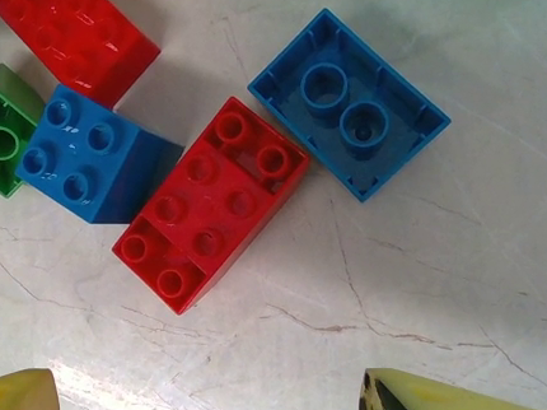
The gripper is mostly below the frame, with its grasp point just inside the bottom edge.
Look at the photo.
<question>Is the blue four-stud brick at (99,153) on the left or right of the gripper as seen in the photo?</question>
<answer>Left!</answer>
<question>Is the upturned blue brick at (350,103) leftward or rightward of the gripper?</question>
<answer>For the upturned blue brick at (350,103), it's right.</answer>
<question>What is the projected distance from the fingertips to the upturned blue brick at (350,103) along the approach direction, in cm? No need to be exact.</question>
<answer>Looks like 8cm.</answer>
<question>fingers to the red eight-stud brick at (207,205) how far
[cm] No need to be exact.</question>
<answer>Approximately 7cm.</answer>
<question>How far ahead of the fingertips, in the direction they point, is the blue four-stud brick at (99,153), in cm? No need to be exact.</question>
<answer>7cm along the approach axis.</answer>
